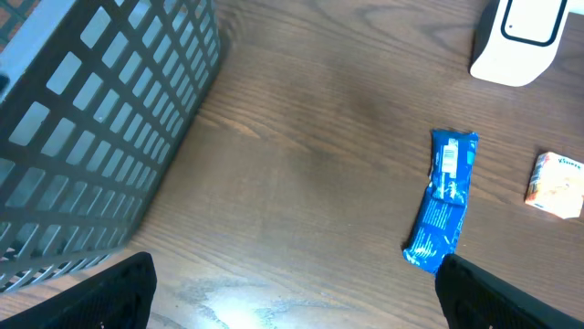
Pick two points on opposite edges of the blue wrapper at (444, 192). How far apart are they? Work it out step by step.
Actual size ≈ 19.0 cm
Opposite edges: (425, 270), (459, 132)
Size in the image = √((459 − 425)² + (270 − 132)²) = 142 px
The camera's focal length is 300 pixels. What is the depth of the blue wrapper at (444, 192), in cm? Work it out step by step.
Distance from the camera = focal length × actual size ÷ size in the image = 300 × 19.0 ÷ 142 = 40.1 cm
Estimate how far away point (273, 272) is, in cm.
37.5
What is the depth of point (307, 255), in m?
0.381
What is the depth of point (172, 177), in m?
0.406
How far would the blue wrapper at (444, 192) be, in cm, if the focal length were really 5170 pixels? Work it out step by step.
Distance from the camera = focal length × actual size ÷ size in the image = 5170 × 19.0 ÷ 142 = 691.8 cm
